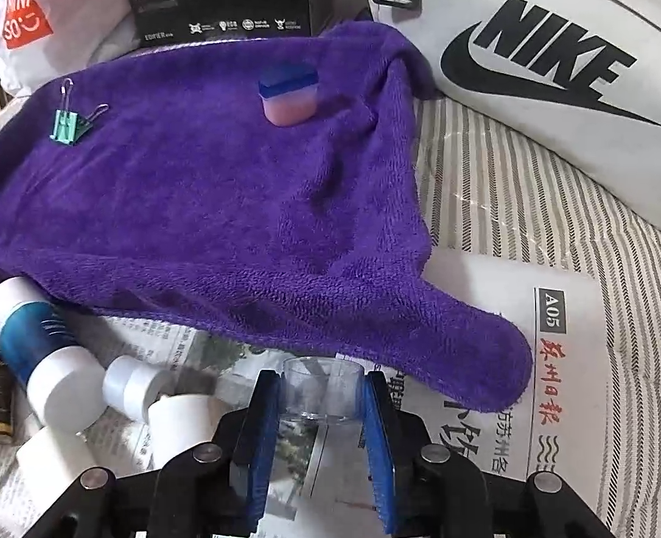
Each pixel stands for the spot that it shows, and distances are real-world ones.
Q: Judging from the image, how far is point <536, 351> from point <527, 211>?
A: 8.7 cm.
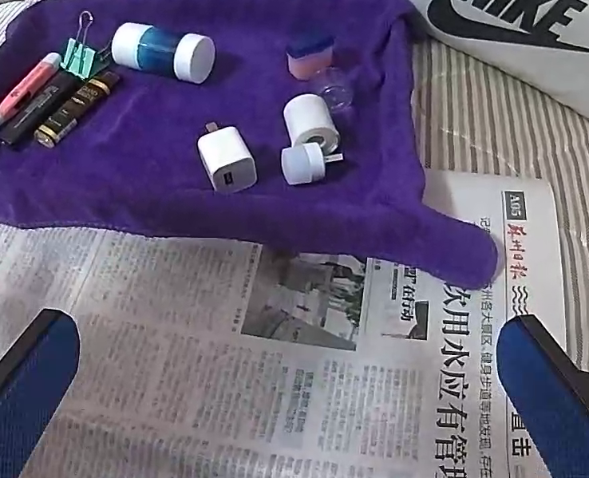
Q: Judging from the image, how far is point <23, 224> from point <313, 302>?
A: 19.4 cm.
